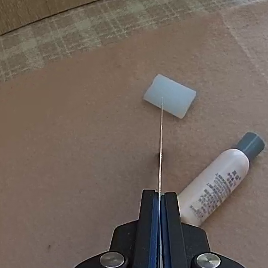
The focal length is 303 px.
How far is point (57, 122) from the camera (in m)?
0.19
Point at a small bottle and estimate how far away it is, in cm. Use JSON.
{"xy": [218, 179], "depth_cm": 16.3}
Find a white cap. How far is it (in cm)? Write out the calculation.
Pixel: (170, 102)
Edges: (149, 86), (190, 106)
Apparent span = √((190 - 149)² + (106 - 86)²) = 46 px
Physical span ≈ 2.9 cm
Depth = focal length · physical span / apparent span = 303 · 2.9 / 46 = 19.1 cm
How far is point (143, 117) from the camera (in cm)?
19.8
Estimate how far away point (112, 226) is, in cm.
16.5
